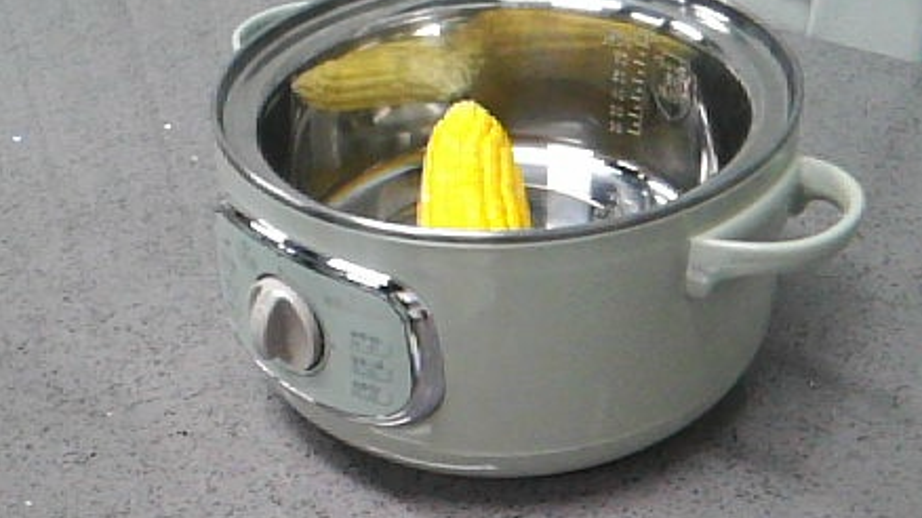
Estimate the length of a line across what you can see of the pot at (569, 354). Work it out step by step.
Real size ~ 24.1 cm
Opposite edges: (221, 269), (835, 166)
Apparent size = sqrt((835 - 221)**2 + (269 - 166)**2) = 623 px
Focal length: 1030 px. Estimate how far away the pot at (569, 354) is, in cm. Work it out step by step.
Distance from the camera = focal length * real size / apparent size = 1030 * 24.1 / 623 = 39.8 cm
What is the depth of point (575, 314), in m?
0.363
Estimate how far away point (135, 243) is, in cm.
60.4
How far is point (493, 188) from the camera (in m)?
0.451
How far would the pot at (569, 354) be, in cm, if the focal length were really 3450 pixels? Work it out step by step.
Distance from the camera = focal length * real size / apparent size = 3450 * 24.1 / 623 = 133.5 cm
